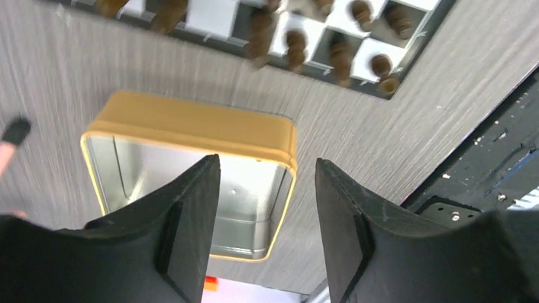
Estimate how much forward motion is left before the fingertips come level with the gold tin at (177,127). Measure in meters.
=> 0.096 m
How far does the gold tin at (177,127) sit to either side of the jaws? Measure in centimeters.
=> 7.7 cm left
